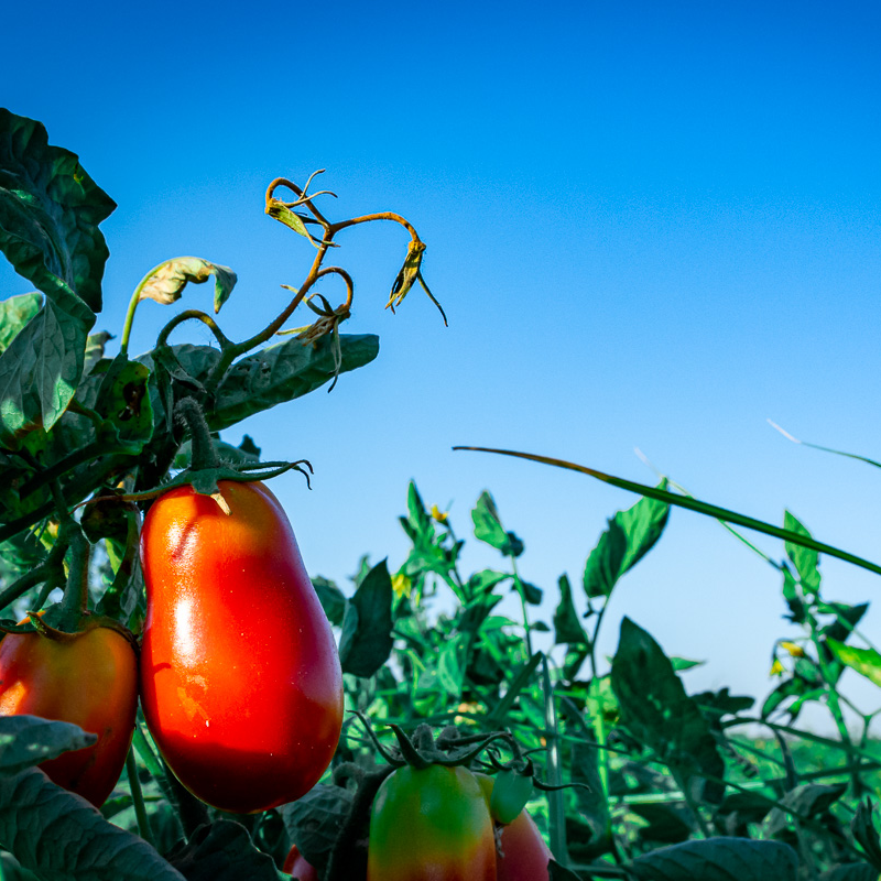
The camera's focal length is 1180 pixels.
What size is the ripe red tomato @ (235, 650) along its longest edge?
a) 6.1in
b) 3.5in
c) 18.9in
d) 10.7in
b) 3.5in
To pick up the ripe red tomato @ (235, 650), how wide is it across?
a) 3.4in
b) 2.1in
c) 5.3in
b) 2.1in
How far does the tomato with green shoulder @ (68, 696) sit from the green leaf @ (26, 385)?
a) 1.0in
b) 6.6in
c) 3.5in
d) 1.9in
c) 3.5in
